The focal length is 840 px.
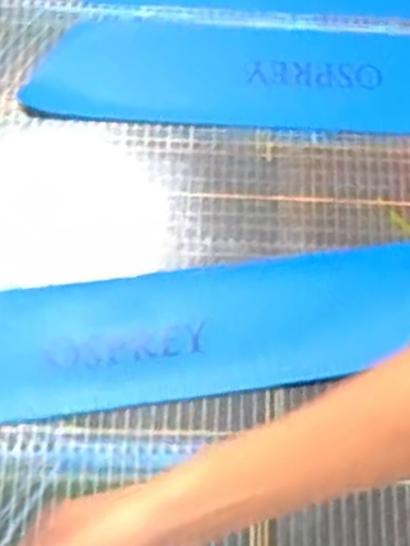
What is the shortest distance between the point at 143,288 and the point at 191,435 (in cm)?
12.5

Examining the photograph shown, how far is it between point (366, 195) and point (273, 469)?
1.065 feet

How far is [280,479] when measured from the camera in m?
0.491

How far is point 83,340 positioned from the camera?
70.5cm

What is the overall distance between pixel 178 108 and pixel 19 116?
142 millimetres

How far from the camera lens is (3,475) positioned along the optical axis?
67.8 cm

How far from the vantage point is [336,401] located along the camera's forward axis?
47.6 cm

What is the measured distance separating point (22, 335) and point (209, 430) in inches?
6.66

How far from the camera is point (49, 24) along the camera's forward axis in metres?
0.782

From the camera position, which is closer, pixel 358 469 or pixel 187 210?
pixel 358 469

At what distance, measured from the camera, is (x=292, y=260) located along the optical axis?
714 millimetres

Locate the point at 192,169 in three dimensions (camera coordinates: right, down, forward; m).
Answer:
(-0.011, -0.094, 0.756)

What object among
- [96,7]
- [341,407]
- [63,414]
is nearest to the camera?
[341,407]

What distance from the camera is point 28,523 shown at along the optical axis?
26.28 inches

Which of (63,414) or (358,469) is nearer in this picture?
(358,469)

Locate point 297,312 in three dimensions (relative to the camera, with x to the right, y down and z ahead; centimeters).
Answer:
(7.6, 3.1, 69.7)

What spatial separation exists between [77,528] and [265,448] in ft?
0.405

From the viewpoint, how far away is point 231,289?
0.705 metres

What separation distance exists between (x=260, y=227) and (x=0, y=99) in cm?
26.1

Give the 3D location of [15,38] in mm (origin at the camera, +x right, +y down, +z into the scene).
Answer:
(-178, -220, 776)

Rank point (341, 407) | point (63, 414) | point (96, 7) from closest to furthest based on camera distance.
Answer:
point (341, 407), point (63, 414), point (96, 7)

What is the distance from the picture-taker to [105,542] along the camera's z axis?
0.511m
